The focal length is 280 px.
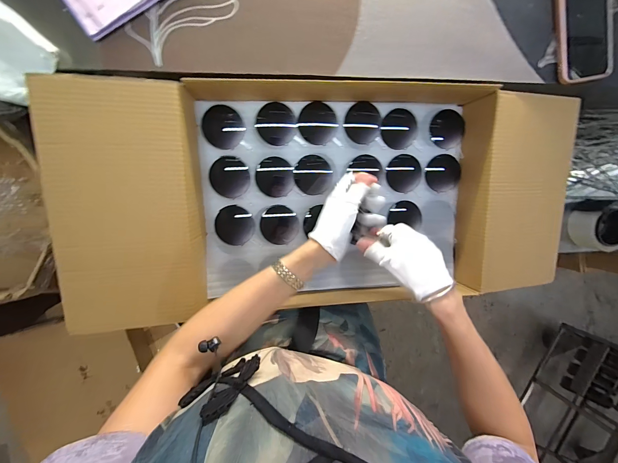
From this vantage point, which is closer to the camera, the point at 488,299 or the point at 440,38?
the point at 440,38

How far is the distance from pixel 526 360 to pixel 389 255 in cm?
165.0

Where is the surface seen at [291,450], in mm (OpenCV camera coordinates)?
(-12, 149, 191)

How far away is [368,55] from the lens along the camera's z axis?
1.272 ft

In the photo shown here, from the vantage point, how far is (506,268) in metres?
0.47

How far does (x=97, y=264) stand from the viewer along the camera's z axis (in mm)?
362

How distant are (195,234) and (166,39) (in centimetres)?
24.9

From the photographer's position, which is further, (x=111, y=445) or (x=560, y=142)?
(x=560, y=142)

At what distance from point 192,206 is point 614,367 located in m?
1.97

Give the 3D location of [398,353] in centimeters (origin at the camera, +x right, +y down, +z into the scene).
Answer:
(46.4, 63.2, 145.0)

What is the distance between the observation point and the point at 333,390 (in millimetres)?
236

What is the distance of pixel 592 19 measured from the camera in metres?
0.41

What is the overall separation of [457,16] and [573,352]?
5.795 feet

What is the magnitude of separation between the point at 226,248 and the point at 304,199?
0.15 meters

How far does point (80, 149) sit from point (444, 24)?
1.666ft

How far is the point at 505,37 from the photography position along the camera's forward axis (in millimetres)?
401

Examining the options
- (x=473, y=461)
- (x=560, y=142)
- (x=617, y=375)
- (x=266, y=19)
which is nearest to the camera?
(x=473, y=461)

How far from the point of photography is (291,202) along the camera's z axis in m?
0.47

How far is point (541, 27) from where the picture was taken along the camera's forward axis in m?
0.41

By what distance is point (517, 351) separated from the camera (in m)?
1.48

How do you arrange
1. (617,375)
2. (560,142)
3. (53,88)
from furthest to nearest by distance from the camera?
(617,375) > (560,142) > (53,88)

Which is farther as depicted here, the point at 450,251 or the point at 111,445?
the point at 450,251

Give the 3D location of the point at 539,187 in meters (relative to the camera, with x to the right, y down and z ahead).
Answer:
(0.371, -0.071, 0.453)
